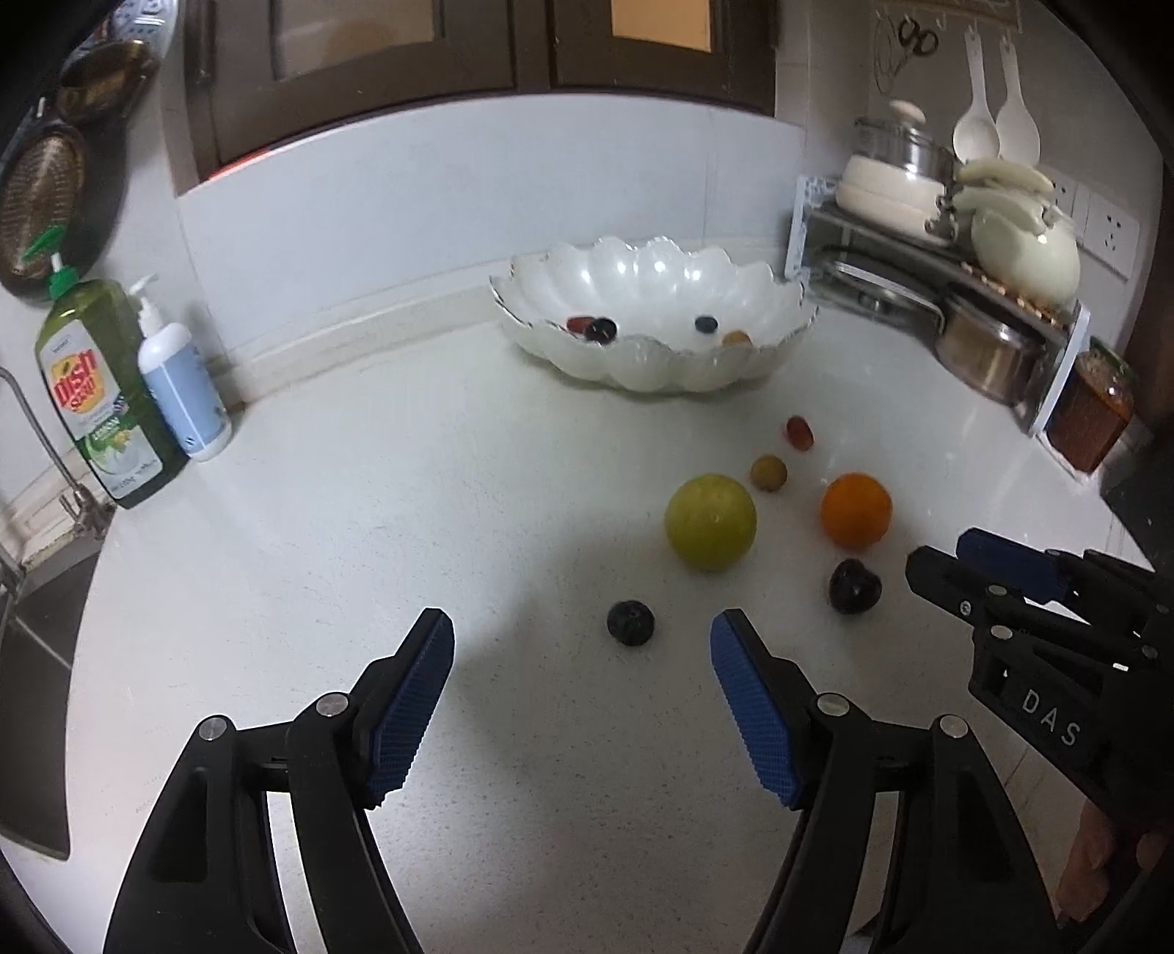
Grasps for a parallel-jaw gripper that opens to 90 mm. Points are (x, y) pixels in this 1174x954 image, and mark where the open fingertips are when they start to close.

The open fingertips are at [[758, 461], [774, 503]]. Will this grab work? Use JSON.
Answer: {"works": true}

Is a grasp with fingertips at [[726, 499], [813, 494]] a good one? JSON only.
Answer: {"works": false, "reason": "slips"}

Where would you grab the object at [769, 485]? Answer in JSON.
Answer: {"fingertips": [[717, 484], [810, 478]]}

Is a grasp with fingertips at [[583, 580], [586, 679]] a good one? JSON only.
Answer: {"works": false, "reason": "misses"}

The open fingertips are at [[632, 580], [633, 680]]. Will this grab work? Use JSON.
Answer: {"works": true}

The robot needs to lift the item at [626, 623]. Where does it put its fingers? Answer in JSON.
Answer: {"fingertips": [[586, 622], [674, 631]]}

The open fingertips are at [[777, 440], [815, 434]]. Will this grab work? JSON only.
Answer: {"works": true}

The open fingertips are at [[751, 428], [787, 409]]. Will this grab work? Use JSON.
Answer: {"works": false, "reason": "misses"}

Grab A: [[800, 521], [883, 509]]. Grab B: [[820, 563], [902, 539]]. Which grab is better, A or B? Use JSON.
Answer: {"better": "A", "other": "slips"}

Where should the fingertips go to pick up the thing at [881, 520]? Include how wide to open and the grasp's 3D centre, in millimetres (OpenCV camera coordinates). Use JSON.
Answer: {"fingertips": [[806, 495], [893, 551]], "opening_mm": 67, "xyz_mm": [163, 15, 240]}

